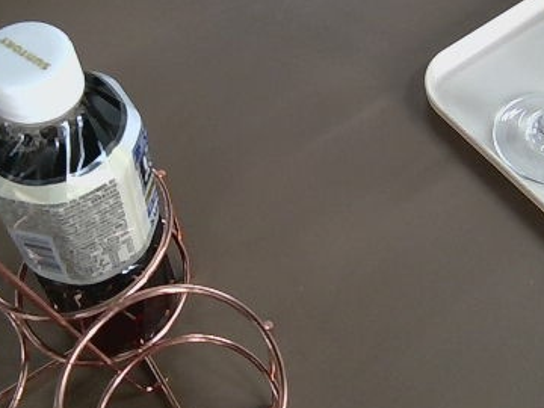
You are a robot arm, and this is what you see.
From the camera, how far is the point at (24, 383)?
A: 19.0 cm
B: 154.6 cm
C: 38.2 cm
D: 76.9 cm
C: 38.2 cm
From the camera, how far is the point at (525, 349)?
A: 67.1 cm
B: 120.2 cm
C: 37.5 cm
C: 37.5 cm
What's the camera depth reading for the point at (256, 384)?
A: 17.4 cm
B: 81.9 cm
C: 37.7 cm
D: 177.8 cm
C: 37.7 cm
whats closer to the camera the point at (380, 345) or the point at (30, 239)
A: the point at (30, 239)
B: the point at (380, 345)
A: the point at (30, 239)
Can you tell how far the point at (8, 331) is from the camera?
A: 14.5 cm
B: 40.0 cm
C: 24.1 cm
B: 40.0 cm
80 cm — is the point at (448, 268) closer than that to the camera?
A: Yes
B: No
A: Yes
